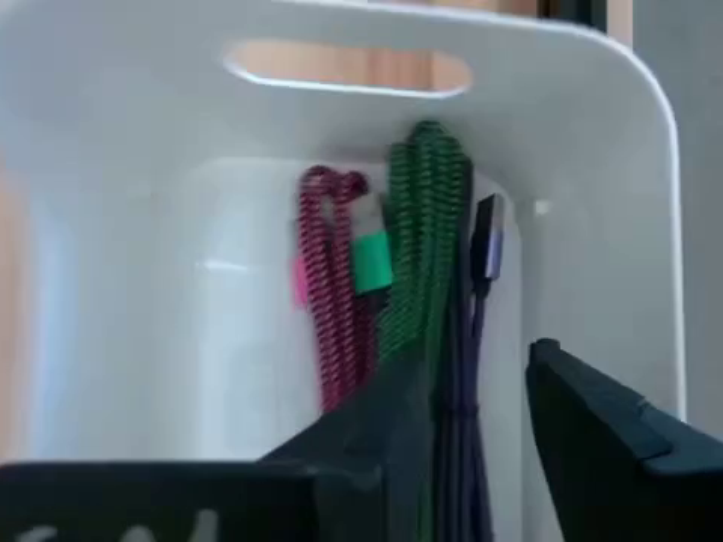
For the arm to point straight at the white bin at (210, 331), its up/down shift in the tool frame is 23 mm down.
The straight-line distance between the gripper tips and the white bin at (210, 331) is 108 mm.
